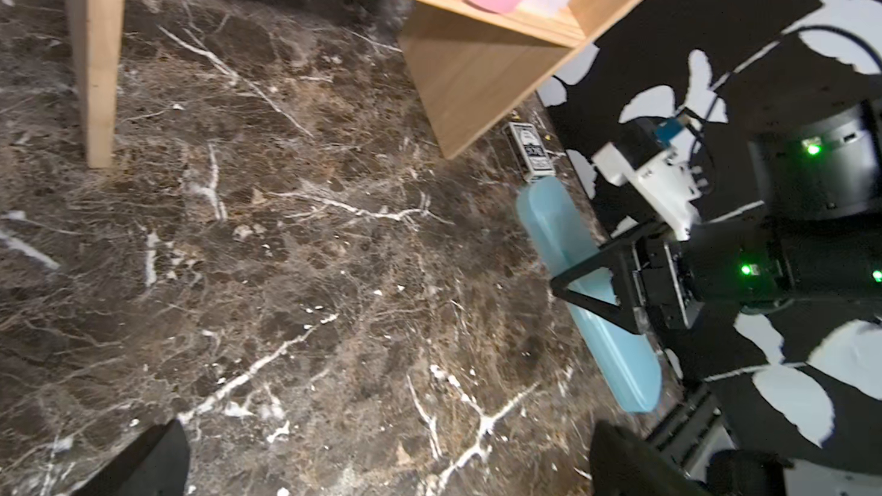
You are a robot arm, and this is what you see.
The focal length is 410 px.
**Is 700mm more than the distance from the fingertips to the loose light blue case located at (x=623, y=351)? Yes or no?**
yes

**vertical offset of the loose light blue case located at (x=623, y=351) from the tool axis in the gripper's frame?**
down 165mm

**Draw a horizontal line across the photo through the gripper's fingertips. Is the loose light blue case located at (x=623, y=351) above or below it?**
above

